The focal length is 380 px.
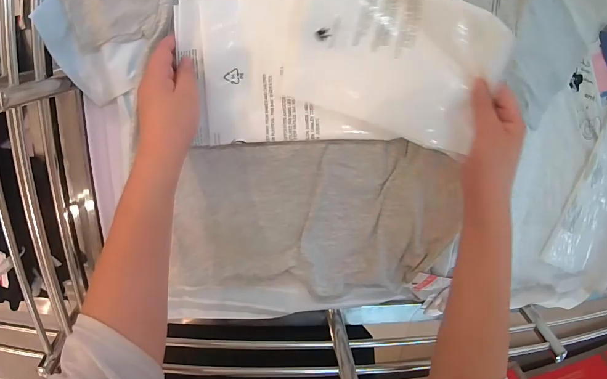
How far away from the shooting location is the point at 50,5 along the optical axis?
0.318m

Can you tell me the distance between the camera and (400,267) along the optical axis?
50.8 cm

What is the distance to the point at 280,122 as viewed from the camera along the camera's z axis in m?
0.425

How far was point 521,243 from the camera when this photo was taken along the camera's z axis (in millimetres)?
537

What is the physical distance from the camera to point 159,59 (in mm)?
363

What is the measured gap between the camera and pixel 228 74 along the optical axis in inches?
15.93

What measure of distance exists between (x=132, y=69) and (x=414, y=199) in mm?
374

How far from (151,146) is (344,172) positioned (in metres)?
0.239

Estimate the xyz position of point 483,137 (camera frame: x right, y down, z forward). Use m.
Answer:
(0.187, -0.056, 0.358)

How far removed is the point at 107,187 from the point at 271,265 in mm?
248

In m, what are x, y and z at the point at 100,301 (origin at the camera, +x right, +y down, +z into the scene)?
(-0.176, 0.097, 0.287)

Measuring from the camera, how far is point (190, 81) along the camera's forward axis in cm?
37.3

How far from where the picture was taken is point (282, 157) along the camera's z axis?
0.462 m

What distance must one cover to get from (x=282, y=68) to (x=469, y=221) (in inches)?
10.29

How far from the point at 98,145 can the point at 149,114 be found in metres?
0.145

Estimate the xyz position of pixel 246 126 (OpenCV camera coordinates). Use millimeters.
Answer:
(-63, -72, 423)

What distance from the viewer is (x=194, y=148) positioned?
0.439 metres
